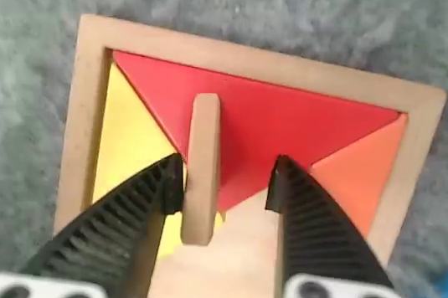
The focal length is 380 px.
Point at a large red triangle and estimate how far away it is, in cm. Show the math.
Pixel: (270, 120)
Opposite edges: (229, 207), (256, 81)
Size in pixels = sqrt((256 - 229)**2 + (207 - 81)**2) = 129 px
Physical size ~ 4.7 cm
Distance = focal length * physical size / size in pixels = 380 * 4.7 / 129 = 13.8 cm
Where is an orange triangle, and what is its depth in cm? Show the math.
Pixel: (353, 173)
Opposite edges: (330, 155), (388, 176)
Size in pixels = sqrt((388 - 330)**2 + (176 - 155)**2) = 62 px
Physical size ~ 2.0 cm
Distance = focal length * physical size / size in pixels = 380 * 2.0 / 62 = 12.3 cm
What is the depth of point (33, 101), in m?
0.148
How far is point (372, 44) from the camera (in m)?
0.128
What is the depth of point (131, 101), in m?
0.134
